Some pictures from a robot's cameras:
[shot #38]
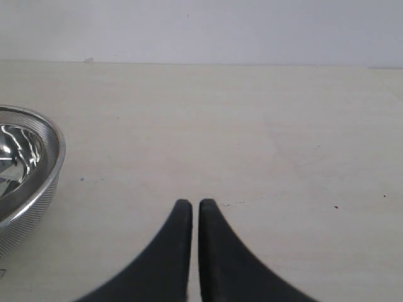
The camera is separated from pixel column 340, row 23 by 62.0 cm.
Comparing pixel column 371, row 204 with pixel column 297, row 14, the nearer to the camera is pixel column 371, row 204.
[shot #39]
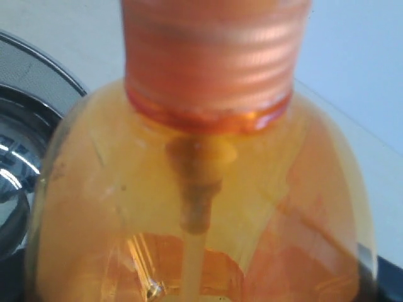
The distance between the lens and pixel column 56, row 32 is 34.2 cm.
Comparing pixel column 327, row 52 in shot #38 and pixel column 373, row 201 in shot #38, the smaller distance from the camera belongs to pixel column 373, row 201 in shot #38.
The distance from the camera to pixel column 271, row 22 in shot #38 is 62.0 cm.
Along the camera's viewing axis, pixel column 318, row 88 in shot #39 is 54.3 cm out.
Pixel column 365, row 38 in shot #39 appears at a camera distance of 45.7 cm.
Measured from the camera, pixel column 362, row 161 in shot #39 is 52.1 cm away.
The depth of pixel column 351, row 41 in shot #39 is 46.7 cm.
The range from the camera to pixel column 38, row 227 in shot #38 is 31.0 cm.
